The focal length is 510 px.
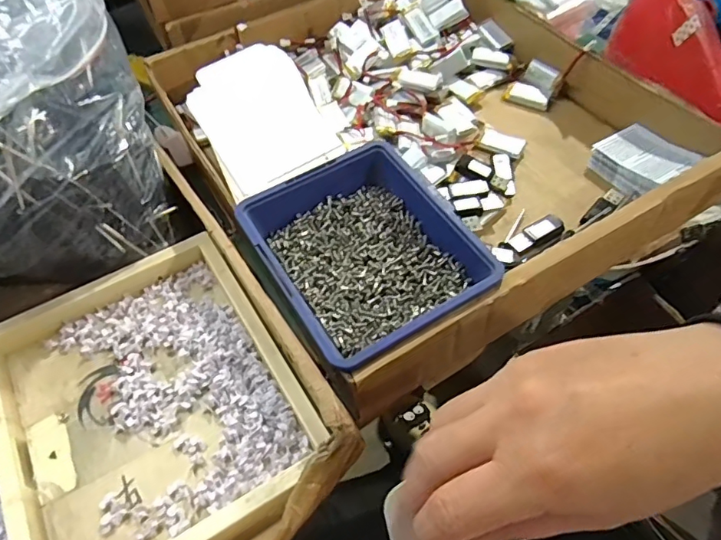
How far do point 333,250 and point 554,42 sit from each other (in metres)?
0.308

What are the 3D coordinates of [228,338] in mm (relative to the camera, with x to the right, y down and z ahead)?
(-87, 45, 331)

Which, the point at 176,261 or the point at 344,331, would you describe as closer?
the point at 344,331

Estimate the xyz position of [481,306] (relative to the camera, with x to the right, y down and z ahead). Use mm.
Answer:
(71, 21, 304)

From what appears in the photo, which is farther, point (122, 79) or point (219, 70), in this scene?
point (219, 70)

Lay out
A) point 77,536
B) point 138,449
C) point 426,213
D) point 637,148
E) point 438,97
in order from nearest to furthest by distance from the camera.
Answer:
point 77,536, point 138,449, point 426,213, point 637,148, point 438,97

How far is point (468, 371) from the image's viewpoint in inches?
41.28

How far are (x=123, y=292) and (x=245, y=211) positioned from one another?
4.37 inches

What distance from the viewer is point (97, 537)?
0.270 m

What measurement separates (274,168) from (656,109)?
1.027 feet

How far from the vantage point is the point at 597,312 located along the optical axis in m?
0.804

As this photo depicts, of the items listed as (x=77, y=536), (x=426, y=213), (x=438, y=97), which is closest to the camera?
(x=77, y=536)

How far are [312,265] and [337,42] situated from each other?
10.61 inches

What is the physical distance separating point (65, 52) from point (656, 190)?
378 millimetres

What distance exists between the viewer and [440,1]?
53.7cm

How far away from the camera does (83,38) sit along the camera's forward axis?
0.943ft

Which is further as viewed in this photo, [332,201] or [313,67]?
[313,67]

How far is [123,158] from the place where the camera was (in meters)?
0.348

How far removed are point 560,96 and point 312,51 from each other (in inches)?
9.61

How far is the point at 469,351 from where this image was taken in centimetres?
33.8

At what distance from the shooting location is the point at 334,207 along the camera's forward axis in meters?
0.366

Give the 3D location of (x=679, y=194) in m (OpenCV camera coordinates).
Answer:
(0.219, -0.052, 0.359)

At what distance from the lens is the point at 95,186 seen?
0.330 metres
